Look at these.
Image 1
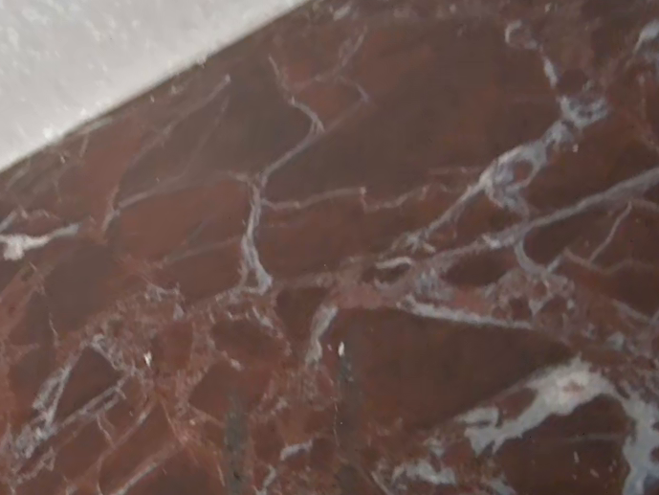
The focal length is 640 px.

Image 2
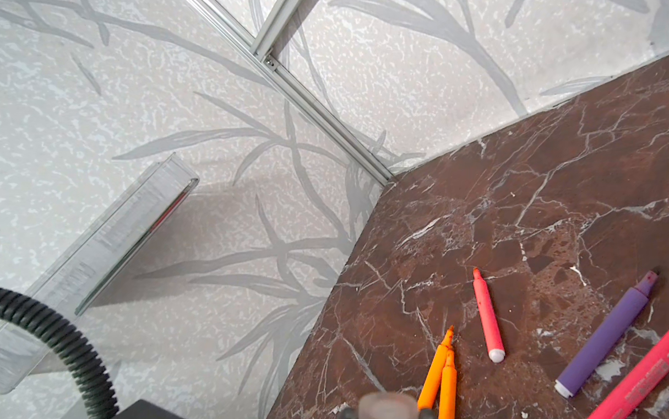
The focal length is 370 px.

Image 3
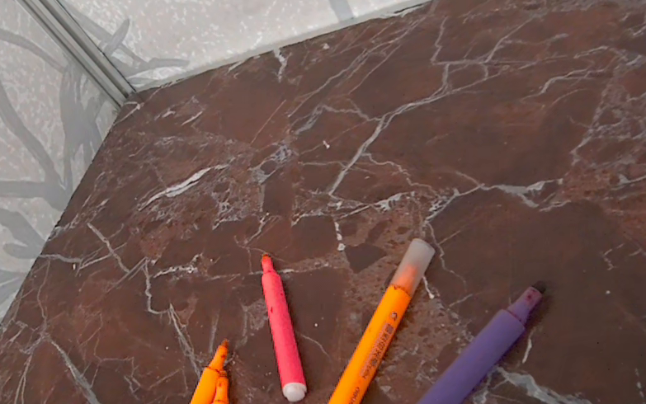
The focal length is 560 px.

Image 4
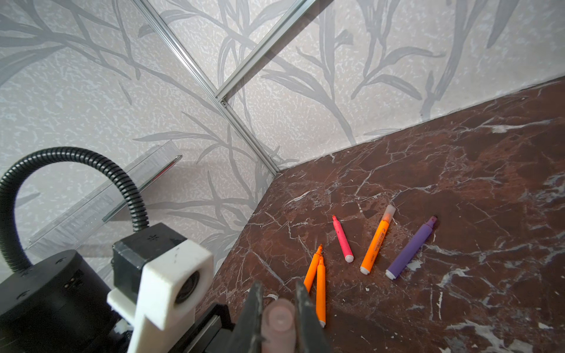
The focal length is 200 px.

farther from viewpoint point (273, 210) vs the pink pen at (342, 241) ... point (273, 210)
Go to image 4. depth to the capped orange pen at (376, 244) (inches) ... 14
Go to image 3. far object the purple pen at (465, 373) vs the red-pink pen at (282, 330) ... red-pink pen
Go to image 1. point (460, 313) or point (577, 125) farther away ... point (577, 125)
